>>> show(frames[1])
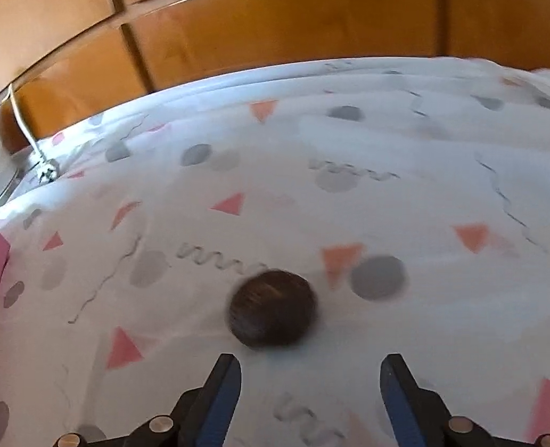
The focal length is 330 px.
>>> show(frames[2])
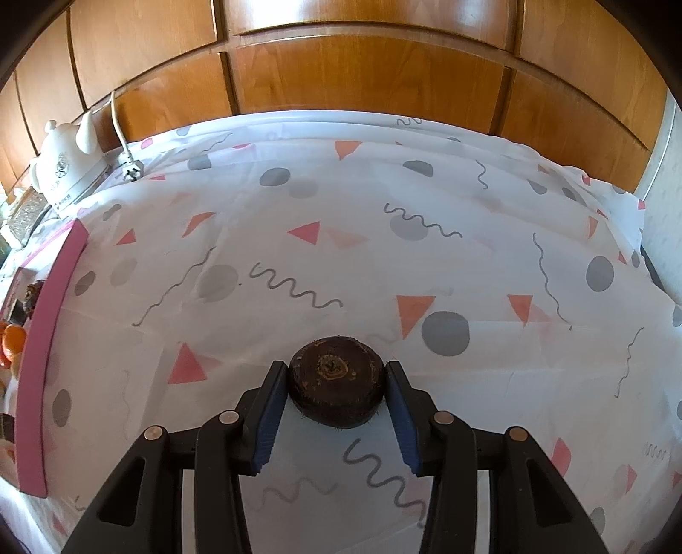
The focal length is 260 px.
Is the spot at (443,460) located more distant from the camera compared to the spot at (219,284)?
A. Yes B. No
B
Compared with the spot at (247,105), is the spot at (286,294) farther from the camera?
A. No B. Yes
A
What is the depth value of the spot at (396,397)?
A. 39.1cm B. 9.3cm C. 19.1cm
B
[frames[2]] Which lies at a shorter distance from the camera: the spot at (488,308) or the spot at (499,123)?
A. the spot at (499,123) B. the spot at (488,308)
B
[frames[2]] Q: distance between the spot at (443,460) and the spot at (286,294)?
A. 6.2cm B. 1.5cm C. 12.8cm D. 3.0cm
C
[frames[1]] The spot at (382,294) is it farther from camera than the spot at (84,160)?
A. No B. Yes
A
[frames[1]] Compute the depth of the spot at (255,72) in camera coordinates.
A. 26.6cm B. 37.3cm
B
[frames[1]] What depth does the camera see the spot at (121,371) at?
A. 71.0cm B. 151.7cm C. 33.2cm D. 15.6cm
D
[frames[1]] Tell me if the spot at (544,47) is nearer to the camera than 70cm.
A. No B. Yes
B
